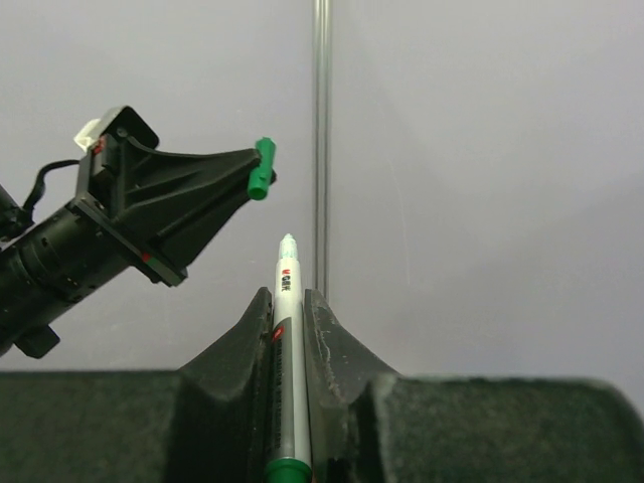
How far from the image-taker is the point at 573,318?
0.702 meters

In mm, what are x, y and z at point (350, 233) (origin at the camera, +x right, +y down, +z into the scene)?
(62, -17, 986)

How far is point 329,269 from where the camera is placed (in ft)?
3.431

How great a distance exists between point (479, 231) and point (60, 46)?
73.1 cm

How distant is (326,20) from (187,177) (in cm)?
81.4

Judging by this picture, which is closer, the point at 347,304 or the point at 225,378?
the point at 225,378

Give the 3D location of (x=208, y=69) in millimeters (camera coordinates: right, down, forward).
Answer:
(-207, -312, 780)

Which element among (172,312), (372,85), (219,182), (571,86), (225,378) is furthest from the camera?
(372,85)

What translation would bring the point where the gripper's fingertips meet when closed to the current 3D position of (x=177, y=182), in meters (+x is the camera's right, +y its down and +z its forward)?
(-0.073, -0.054, 0.099)

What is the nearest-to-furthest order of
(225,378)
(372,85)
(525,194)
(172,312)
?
(225,378)
(525,194)
(172,312)
(372,85)

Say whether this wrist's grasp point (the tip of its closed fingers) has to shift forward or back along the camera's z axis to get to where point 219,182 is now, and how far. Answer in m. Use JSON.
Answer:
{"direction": "forward", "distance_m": 0.085}

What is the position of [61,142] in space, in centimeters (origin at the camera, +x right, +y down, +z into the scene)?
(-38.8, -14.8, 62.2)

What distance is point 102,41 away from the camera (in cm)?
64.9

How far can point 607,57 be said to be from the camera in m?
0.620

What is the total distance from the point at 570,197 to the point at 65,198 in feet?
2.495

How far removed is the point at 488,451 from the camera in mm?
30

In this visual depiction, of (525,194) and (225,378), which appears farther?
(525,194)

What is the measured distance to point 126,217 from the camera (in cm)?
22.6

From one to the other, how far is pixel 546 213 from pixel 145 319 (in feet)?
2.261

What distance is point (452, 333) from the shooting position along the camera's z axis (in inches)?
33.44

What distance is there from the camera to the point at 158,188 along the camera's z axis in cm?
24.6

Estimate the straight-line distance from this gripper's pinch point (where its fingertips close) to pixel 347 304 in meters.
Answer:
0.885

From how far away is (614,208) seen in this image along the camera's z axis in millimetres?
643

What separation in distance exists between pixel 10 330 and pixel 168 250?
0.126m

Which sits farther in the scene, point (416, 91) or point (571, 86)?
point (416, 91)

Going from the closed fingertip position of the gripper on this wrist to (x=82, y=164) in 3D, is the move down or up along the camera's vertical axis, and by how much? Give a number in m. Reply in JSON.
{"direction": "up", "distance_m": 0.069}

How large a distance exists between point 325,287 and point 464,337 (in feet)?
1.153
